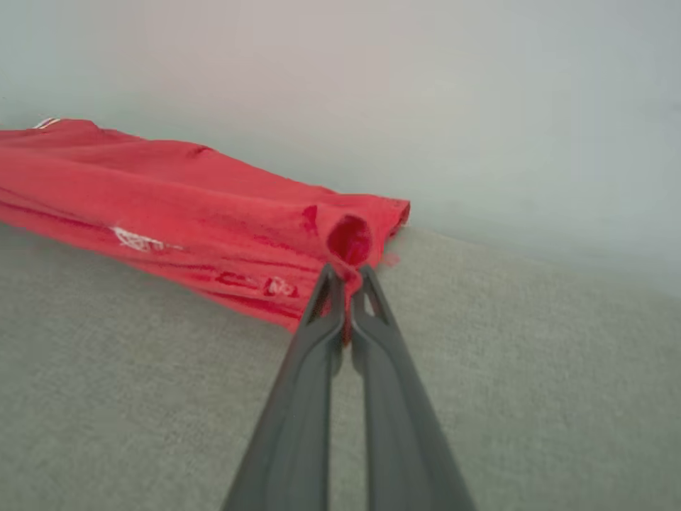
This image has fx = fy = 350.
(1) Report the depth value at the surface at (480, 282). A rough figure will do.
Solution: Around 257mm.
(2) Report the depth value at the surface at (440, 216). A rough figure will do.
Solution: Around 417mm.
(3) Report the depth value at the surface at (437, 366). A rough figure will do.
Solution: Around 206mm.
(4) Report the depth value at the surface at (638, 341). A rough figure will do.
Solution: Around 233mm.
(5) Report the depth value at the surface at (567, 372). A rough figure will do.
Solution: Around 210mm.
(6) Report the depth value at the surface at (472, 281). A rough figure will do.
Solution: Around 257mm.
